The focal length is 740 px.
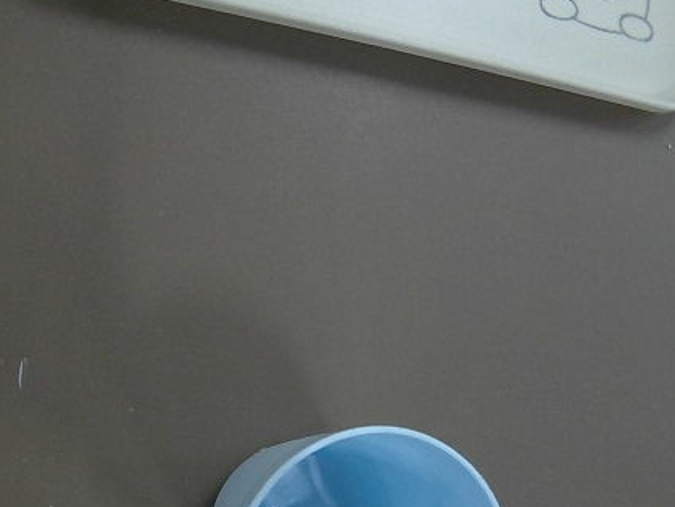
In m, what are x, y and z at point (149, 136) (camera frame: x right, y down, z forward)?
(-0.066, -0.041, 0.263)

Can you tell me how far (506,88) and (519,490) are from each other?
16.4cm

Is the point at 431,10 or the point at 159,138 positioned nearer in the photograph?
the point at 159,138

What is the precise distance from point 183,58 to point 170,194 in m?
0.050

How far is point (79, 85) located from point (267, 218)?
78mm

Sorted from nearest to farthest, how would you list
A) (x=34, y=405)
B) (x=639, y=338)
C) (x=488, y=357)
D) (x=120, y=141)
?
(x=34, y=405) < (x=120, y=141) < (x=488, y=357) < (x=639, y=338)

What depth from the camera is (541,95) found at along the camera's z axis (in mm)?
322

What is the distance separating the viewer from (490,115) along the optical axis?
312mm

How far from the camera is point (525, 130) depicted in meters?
0.316

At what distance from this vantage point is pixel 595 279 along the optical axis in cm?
31.6

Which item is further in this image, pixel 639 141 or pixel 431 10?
pixel 639 141

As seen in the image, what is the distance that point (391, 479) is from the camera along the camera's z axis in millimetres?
229

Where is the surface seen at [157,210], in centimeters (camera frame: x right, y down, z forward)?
(-6.2, -1.5, 25.9)

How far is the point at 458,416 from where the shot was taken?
0.932ft

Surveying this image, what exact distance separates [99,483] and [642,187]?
0.254 meters

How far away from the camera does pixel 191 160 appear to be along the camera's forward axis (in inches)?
10.48

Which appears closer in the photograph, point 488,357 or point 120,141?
point 120,141

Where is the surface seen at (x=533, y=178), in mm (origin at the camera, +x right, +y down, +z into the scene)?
(82, -31, 314)

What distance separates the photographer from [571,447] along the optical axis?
298 millimetres

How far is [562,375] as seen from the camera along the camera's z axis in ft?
0.993

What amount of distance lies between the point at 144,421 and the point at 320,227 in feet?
0.307

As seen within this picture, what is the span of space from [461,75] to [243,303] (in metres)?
0.131

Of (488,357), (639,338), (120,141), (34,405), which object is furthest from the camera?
(639,338)
